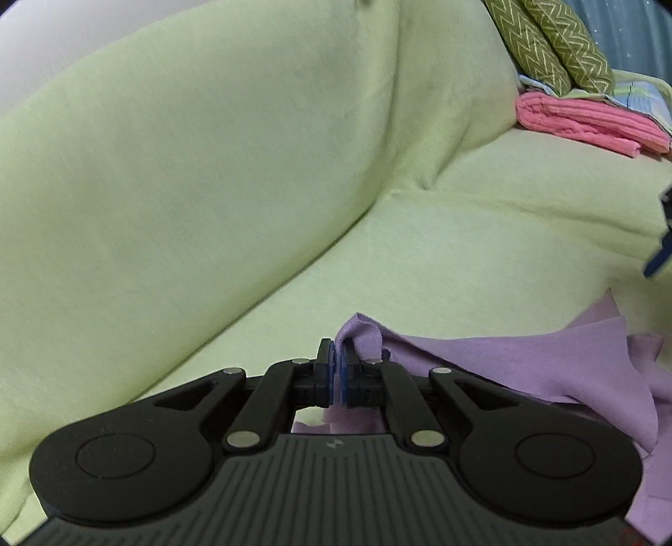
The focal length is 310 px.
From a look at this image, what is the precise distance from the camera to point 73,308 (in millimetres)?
294

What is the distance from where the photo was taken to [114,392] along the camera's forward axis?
1.166ft

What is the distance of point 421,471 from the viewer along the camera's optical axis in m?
0.050

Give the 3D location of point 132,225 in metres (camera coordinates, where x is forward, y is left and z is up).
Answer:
(0.318, 0.251, 0.060)

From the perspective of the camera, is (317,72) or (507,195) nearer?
(317,72)

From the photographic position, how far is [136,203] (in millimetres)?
314

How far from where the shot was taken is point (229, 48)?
313 mm

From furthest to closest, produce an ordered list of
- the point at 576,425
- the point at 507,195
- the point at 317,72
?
the point at 507,195, the point at 317,72, the point at 576,425

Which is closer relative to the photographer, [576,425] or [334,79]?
[576,425]

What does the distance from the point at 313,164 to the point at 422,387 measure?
410 mm

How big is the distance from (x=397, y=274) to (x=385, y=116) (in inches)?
11.57

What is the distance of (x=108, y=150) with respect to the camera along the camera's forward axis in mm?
273

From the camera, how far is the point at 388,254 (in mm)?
427

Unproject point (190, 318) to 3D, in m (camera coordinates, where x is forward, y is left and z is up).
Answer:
(0.399, 0.206, -0.061)

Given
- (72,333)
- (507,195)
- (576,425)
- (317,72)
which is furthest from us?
(507,195)

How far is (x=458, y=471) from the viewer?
0.048m

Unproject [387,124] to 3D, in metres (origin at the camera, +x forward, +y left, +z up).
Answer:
(0.509, -0.085, 0.269)

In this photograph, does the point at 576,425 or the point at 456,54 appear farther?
the point at 456,54

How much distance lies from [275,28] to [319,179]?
0.245 m

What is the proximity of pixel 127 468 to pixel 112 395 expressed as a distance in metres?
0.457

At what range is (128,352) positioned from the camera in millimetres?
356

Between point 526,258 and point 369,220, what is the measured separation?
0.268 meters

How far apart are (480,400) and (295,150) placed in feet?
1.357
